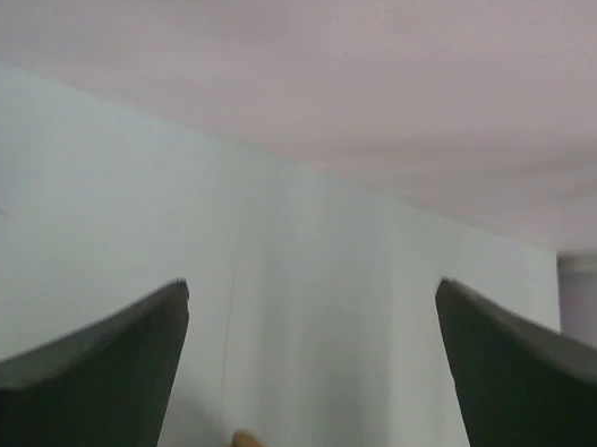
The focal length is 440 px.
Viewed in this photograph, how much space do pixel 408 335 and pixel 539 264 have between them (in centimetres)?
38.7

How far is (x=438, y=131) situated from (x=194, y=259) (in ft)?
0.594

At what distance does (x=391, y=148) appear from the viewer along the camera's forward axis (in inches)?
12.85

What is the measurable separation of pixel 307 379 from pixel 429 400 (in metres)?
0.179

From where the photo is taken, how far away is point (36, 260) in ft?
0.756

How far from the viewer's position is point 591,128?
275 mm

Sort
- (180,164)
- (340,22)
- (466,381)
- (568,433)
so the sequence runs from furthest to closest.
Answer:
(180,164) → (340,22) → (466,381) → (568,433)

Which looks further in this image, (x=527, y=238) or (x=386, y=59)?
(x=527, y=238)

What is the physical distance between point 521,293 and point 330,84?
1.765ft

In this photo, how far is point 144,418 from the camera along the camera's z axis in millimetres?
115

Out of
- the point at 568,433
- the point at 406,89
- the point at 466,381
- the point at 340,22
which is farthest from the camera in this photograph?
the point at 406,89

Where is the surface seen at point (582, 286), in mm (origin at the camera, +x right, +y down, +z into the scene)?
(532, 119, 810)

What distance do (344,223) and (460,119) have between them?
5.88 inches

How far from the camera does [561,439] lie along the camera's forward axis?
73mm

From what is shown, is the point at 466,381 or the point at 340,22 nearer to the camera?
the point at 466,381

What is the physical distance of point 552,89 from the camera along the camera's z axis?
0.760 ft

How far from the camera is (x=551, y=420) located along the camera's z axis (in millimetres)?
77

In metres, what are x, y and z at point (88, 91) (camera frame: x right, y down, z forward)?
(-0.117, -0.074, 0.252)

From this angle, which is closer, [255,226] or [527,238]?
[255,226]

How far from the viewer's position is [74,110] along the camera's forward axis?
249 mm

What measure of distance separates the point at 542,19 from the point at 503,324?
14.0cm

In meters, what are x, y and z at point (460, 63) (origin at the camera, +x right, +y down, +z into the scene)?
(0.078, -0.077, 0.212)

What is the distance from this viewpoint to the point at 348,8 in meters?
0.177
